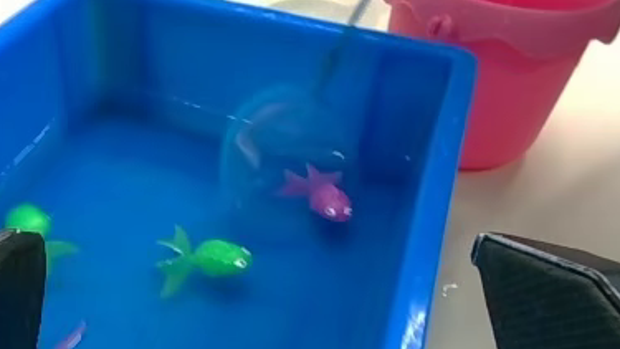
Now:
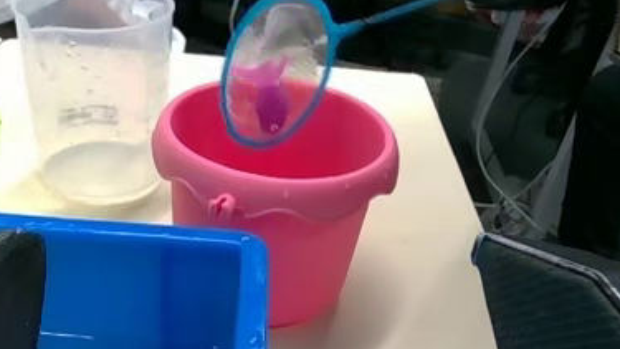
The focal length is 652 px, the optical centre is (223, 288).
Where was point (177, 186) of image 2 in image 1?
[399, 7]
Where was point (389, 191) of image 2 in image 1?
[608, 40]
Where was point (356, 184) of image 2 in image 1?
[577, 23]
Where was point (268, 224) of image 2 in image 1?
[482, 50]
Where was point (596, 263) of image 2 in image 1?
on the gripper
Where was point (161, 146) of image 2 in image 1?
out of view
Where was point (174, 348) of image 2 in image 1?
[370, 153]
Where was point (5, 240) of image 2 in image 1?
on the gripper
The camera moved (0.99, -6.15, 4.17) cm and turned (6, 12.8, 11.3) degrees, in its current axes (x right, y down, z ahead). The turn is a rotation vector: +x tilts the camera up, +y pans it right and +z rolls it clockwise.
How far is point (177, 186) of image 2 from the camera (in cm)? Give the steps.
Match in image 1: (399, 7)
Lens distortion: small
With the camera's turn undone = (399, 7) rotated by (-6, -12.8, -11.3) degrees = (199, 77)
Parallax in y = 77 − 186 = -109 px
Pixels from centre = 77 − 288 = -211 px
Depth = (focal length × move down − pixels from centre × move ahead) ÷ parallax = (652 × (-6.15) − (-211) × 4.17) ÷ (-109) = (-4009.8 − (-879.87)) ÷ (-109) = -3129.93 ÷ (-109) = 28.7 cm
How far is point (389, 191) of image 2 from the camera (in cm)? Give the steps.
Match in image 1: (608, 40)
Lens distortion: too large to triangulate
Depth ≈ 28.2 cm
